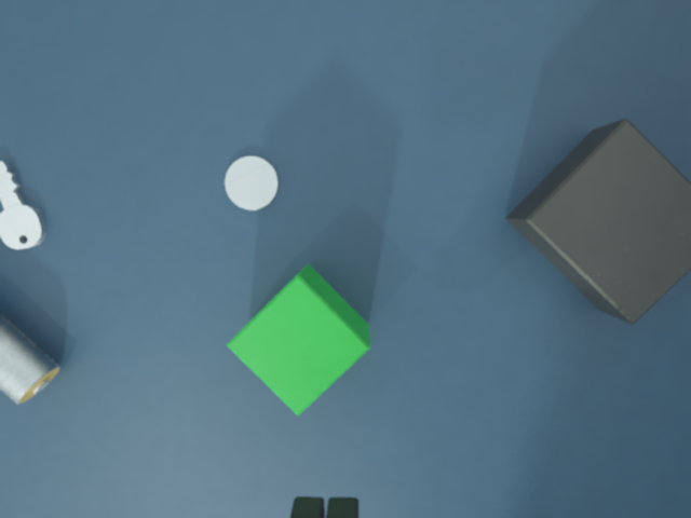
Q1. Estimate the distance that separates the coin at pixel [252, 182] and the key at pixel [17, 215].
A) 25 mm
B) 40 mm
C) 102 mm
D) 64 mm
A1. C)

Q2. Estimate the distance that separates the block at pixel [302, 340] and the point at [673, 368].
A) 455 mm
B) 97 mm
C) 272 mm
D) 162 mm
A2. D)

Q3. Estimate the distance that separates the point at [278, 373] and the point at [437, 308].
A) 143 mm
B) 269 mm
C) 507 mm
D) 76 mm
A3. D)

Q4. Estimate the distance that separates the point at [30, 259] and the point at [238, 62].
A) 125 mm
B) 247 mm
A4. A)

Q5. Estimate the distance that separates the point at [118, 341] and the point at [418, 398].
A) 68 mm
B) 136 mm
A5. B)

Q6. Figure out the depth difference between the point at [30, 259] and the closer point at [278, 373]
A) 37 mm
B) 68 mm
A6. A)

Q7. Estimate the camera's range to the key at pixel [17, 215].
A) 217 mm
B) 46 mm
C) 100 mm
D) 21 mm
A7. A)

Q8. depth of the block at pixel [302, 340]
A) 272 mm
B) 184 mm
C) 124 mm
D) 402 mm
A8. B)

